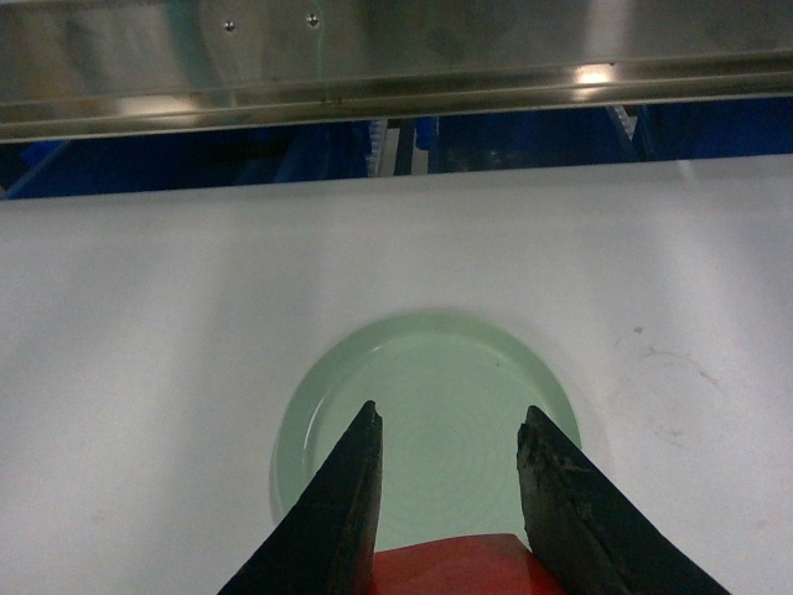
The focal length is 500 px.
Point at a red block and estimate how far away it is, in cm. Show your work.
Pixel: (454, 564)
Endpoints: (373, 564), (539, 564)
Apparent size = 539 - 373 = 166 px
True size ≈ 2.9 cm
Depth = focal length * true size / apparent size = 500 * 2.9 / 166 = 8.7 cm
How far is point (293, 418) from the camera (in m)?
0.330
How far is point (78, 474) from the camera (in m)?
0.328
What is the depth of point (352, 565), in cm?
7.4
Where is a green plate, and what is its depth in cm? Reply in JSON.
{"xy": [428, 373], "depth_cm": 34.0}
